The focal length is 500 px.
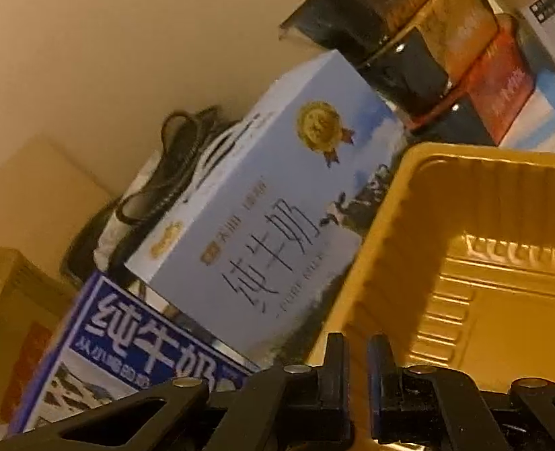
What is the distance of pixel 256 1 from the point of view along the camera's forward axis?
1.12 metres

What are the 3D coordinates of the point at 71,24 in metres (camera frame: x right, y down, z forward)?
(-0.587, -0.545, 1.236)

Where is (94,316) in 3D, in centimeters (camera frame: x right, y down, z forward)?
(-18.1, 8.8, 46.7)

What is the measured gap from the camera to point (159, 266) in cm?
40.3

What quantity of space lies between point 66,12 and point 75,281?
72.0 cm

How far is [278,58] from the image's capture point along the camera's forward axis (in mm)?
1202

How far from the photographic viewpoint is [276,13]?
44.70 inches

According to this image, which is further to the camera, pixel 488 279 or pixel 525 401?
pixel 488 279

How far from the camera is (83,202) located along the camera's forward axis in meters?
1.45

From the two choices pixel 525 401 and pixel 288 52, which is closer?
pixel 525 401

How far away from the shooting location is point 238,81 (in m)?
1.26

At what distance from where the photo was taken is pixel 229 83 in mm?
1264

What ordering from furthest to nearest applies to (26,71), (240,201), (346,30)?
(26,71), (346,30), (240,201)

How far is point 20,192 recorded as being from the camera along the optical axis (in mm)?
1301

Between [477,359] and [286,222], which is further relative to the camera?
[286,222]

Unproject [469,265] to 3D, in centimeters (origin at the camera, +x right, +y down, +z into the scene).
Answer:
(13.8, 2.9, 34.3)

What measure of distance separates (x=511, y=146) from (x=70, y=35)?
121.7cm

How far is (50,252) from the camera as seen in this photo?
1.28 meters

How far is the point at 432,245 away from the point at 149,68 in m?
1.13

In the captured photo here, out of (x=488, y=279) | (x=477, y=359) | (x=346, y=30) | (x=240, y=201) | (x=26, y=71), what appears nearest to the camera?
(x=477, y=359)

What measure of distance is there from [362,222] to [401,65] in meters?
0.16

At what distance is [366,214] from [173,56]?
0.95m

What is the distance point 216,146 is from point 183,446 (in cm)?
46.2
